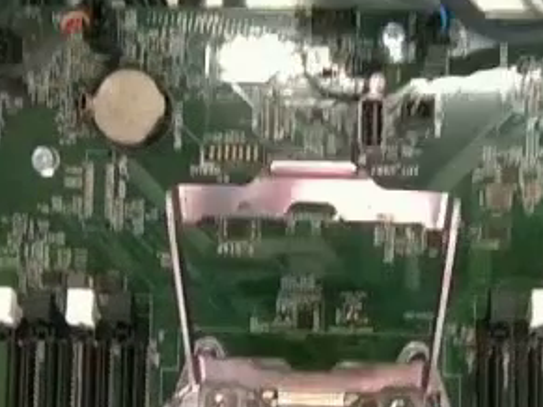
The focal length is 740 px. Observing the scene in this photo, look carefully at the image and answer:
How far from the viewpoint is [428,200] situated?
0.198m

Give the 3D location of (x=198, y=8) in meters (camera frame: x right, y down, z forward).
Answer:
(-0.020, -0.054, 0.212)

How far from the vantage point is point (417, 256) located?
19.7 cm

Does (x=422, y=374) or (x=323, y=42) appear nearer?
(x=422, y=374)

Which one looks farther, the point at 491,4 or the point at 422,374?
the point at 491,4

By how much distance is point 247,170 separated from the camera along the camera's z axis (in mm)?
199

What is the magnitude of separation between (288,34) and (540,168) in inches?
3.07

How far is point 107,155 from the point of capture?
0.680ft

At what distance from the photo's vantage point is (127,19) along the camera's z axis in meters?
0.213

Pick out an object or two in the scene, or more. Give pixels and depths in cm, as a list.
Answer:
- cpu cover (306, 200): 19.7 cm

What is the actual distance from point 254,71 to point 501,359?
0.102 m

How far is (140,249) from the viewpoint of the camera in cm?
20.3

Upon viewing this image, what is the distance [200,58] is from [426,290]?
3.48 inches

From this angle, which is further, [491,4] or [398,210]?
[491,4]

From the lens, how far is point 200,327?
0.651 ft

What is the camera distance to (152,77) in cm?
20.4

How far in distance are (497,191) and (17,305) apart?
12.8 centimetres

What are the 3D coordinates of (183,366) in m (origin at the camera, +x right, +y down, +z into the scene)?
(-0.023, 0.043, 0.195)
